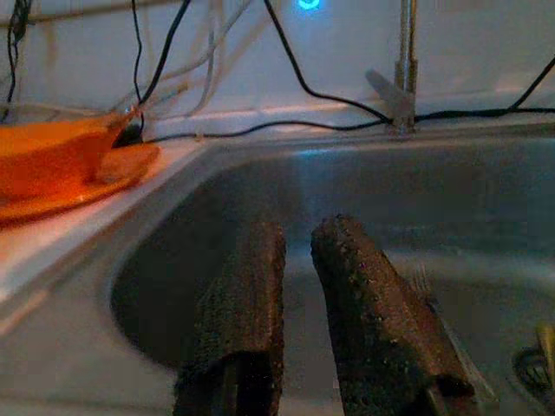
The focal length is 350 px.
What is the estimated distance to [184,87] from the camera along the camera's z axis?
540mm

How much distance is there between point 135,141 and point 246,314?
560mm

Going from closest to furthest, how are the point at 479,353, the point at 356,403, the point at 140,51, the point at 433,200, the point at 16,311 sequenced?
the point at 356,403 → the point at 16,311 → the point at 479,353 → the point at 433,200 → the point at 140,51

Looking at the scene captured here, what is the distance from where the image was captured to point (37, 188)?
1.154 ft

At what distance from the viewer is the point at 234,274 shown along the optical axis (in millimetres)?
69

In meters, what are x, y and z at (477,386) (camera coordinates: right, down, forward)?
(0.188, 0.174, 0.320)

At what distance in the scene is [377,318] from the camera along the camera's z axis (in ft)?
0.203

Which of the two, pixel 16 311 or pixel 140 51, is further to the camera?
pixel 140 51

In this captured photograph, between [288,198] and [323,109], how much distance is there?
151 mm

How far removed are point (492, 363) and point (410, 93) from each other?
1.021ft

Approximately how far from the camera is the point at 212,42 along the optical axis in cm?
49.7

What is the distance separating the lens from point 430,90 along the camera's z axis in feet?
1.611

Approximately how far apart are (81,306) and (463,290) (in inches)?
16.73

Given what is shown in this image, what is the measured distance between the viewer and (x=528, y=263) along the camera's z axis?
1.401 ft

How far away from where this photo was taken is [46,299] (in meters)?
0.193

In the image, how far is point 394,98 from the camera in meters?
0.423

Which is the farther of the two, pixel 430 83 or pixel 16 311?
pixel 430 83

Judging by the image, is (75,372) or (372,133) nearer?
(75,372)

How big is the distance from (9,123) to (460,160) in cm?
72.3

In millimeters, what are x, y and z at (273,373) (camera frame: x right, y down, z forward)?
(-1, 29, 58)

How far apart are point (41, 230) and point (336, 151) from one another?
0.329 metres

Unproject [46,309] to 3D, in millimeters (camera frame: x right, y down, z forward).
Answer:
(-124, 58, 185)

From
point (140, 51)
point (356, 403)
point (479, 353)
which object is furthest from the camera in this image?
point (140, 51)
